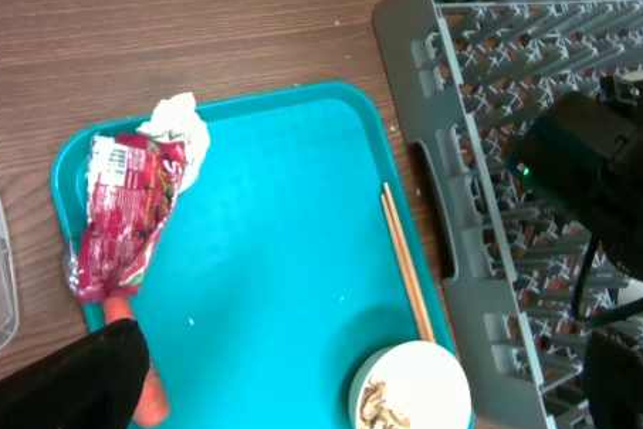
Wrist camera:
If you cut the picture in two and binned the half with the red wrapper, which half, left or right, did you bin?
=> Left.
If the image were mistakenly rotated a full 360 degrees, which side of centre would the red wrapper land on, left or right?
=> Left.
